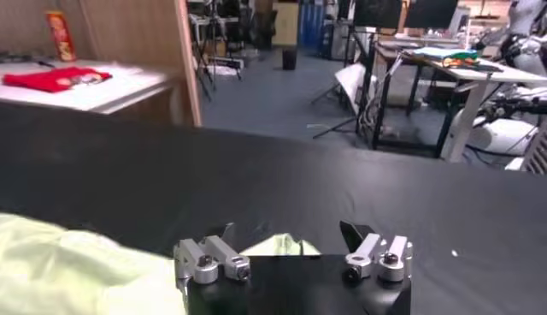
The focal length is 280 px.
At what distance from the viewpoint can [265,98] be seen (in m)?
3.585

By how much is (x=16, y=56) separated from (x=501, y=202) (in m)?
1.906

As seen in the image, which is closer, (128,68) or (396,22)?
(128,68)

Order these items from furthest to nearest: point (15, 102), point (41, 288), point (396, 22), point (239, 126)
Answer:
point (239, 126), point (396, 22), point (15, 102), point (41, 288)

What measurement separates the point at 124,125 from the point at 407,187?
0.614 meters

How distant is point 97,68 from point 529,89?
2.145 m

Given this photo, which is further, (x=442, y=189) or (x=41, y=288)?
(x=442, y=189)

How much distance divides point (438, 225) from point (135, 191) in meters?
0.445

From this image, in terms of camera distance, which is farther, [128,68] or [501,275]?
[128,68]

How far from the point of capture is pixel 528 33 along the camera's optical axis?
1988 millimetres

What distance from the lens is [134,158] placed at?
1.706 feet

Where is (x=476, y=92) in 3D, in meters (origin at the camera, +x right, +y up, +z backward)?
(0.970, 0.331, -1.341)

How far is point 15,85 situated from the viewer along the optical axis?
0.911 m

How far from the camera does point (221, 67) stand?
4.775 meters

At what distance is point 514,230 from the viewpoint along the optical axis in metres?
0.373

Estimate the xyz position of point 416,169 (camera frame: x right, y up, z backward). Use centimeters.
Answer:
(25.4, -1.5, -50.3)

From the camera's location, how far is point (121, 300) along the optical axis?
0.888ft

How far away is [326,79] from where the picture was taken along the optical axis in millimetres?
4518

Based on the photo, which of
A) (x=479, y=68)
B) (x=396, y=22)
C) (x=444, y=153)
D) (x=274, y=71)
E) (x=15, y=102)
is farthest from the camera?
(x=274, y=71)

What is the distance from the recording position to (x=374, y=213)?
1.311 ft

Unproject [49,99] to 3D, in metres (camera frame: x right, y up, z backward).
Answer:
(-0.661, 0.181, -0.813)

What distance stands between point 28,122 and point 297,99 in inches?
121.19

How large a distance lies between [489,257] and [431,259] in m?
0.073
